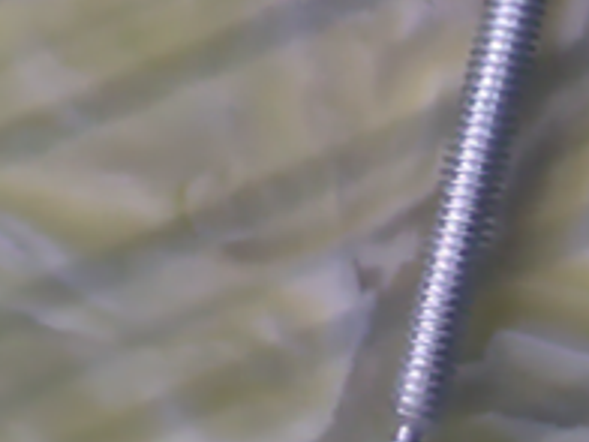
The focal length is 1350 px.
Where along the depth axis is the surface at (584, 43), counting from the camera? Maybe 343 mm.
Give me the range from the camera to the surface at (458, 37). It's about 348 mm away.
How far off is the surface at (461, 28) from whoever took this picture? Roughly 348 mm from the viewpoint.
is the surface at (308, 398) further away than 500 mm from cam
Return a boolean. false
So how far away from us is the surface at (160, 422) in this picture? 354 mm.
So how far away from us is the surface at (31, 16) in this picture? 365 mm from the camera.
